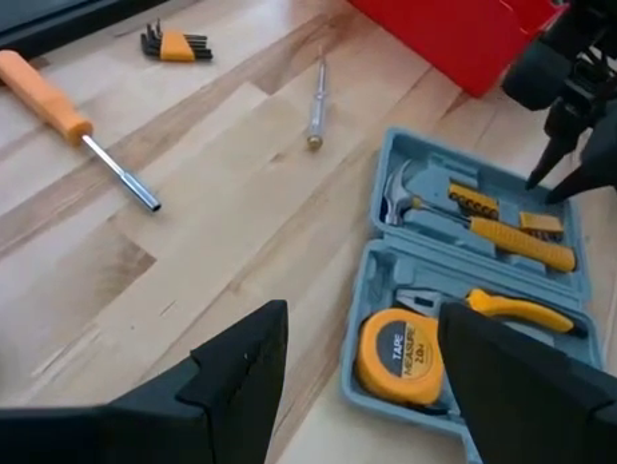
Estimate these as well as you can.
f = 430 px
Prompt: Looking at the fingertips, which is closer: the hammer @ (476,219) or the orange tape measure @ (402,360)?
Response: orange tape measure

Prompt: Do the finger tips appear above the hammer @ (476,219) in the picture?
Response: no

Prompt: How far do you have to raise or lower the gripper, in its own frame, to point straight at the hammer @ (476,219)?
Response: down 5.1 cm

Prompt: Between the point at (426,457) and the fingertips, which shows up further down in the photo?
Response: the point at (426,457)

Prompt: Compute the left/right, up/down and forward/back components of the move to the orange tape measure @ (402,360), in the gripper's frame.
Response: right 3.5 cm, down 11.0 cm and forward 14.1 cm

